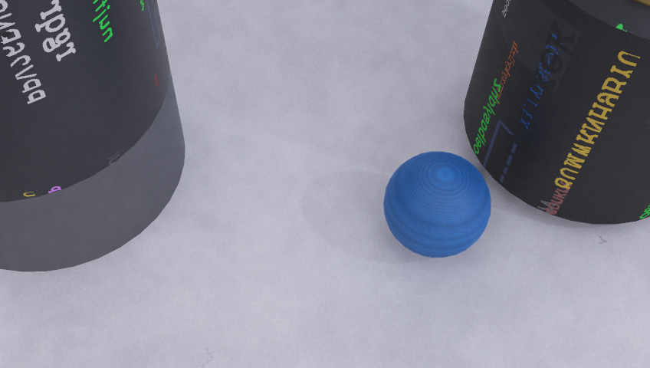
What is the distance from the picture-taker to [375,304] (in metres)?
0.232

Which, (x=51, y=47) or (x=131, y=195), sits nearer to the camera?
(x=51, y=47)

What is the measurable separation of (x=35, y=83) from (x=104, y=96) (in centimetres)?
2.1

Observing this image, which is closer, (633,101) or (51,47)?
(51,47)

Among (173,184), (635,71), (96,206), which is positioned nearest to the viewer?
(635,71)

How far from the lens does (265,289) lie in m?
0.234

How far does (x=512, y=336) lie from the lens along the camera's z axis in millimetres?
227

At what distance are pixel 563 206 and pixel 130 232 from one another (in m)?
0.139

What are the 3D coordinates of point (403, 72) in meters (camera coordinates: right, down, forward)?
(0.030, -0.043, 0.287)

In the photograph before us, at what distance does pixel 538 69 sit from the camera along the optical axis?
20.8 centimetres

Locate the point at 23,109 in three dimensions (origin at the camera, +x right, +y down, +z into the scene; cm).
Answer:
(-7.1, -1.8, 17.6)

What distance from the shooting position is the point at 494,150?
24.5cm

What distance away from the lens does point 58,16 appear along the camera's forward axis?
164 millimetres

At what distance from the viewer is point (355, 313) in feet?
0.755

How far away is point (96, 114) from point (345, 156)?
9.7cm

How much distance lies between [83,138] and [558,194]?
0.143m

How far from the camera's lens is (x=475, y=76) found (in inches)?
9.84

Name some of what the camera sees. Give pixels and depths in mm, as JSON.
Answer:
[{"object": "ball", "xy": [437, 204], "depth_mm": 217}]
